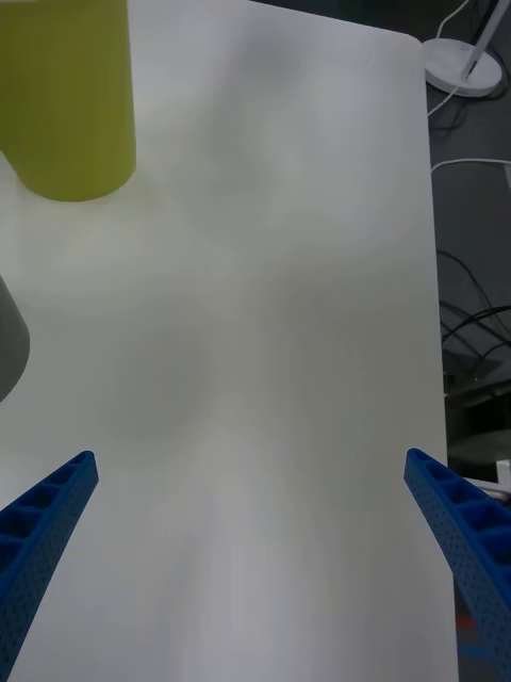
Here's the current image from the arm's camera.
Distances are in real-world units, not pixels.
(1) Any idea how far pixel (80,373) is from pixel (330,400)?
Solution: 257 mm
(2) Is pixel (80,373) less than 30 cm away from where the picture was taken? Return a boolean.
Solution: False
